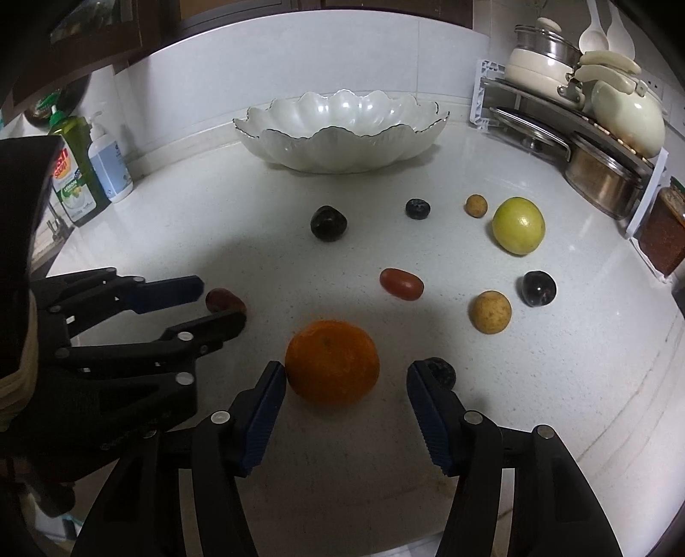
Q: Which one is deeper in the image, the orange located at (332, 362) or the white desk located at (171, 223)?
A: white desk
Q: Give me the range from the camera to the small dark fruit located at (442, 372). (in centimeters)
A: 12.4
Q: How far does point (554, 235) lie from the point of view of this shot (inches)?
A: 8.4
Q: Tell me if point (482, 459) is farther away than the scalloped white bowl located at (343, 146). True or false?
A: false
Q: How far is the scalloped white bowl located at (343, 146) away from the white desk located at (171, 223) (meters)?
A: 0.207
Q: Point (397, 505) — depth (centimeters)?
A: 9.5
